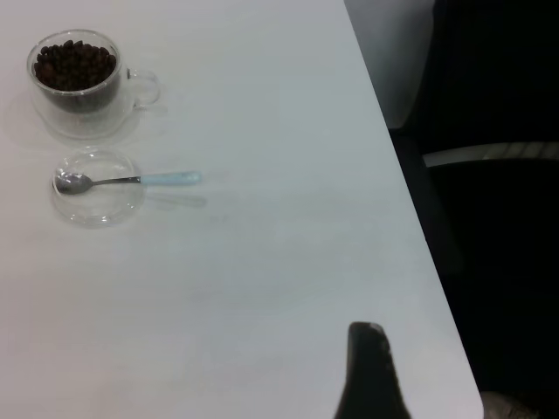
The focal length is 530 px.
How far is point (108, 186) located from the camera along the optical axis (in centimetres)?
53.3

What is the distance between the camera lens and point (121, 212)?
0.520 meters

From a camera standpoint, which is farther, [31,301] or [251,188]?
[251,188]

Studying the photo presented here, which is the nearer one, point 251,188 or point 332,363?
point 332,363

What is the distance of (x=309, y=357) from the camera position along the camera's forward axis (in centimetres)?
46.7

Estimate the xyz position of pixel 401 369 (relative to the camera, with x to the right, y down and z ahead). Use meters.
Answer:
(0.111, 0.137, 0.470)

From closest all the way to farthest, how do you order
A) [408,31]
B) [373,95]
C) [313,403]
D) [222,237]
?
1. [313,403]
2. [222,237]
3. [373,95]
4. [408,31]

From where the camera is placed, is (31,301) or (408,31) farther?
(408,31)

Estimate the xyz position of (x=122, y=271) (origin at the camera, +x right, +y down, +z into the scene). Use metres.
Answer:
(-0.140, 0.052, 0.490)

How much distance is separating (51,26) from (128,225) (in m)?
0.292

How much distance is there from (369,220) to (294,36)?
0.902ft

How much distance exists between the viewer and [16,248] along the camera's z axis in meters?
0.490

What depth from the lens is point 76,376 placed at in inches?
17.29

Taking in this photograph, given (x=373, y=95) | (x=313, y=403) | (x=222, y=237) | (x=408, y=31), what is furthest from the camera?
(x=408, y=31)

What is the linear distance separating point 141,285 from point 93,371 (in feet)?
0.272

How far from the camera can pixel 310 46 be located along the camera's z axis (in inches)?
26.28

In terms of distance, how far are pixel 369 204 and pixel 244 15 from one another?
12.17 inches

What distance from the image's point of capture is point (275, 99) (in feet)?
2.026

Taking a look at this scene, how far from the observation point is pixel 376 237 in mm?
536

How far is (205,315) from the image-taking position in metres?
0.477

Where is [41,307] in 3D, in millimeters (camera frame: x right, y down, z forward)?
(-202, 81, 465)

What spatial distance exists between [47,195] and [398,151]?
1.636 ft

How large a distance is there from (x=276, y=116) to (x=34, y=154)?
10.14 inches
